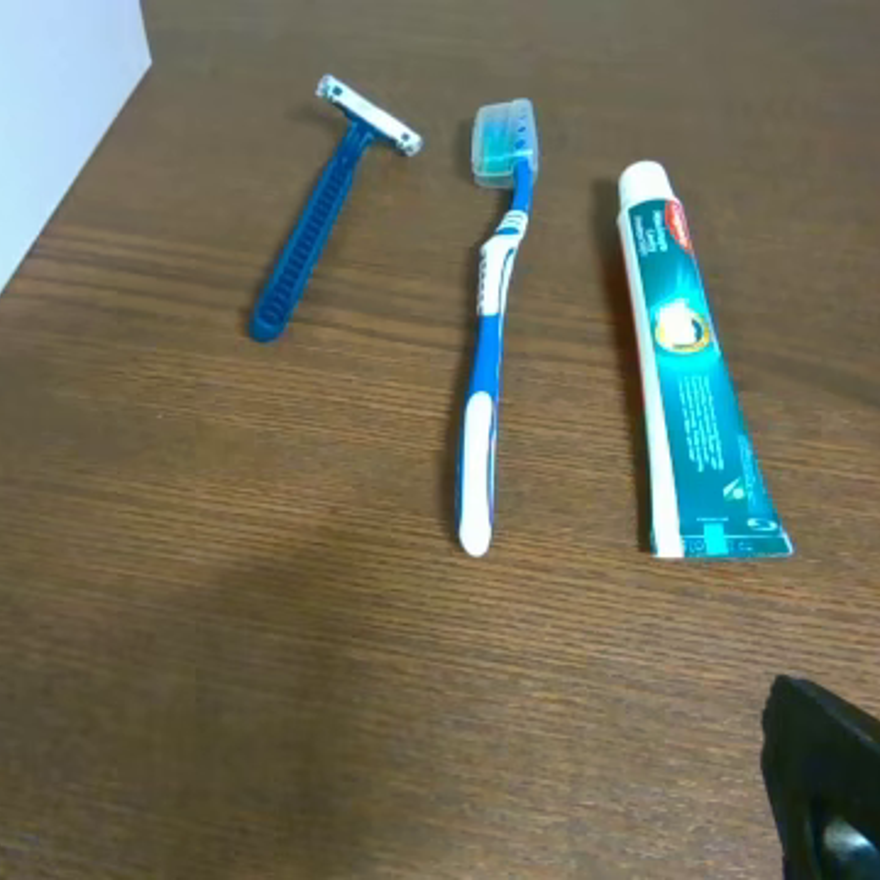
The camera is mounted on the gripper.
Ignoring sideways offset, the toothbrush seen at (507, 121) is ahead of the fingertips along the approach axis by 0.252 meters.
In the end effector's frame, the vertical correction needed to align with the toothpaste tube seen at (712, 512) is 0.035 meters down.
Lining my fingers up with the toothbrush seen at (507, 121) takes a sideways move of 0.060 meters right.
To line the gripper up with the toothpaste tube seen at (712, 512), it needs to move 0.097 meters right.
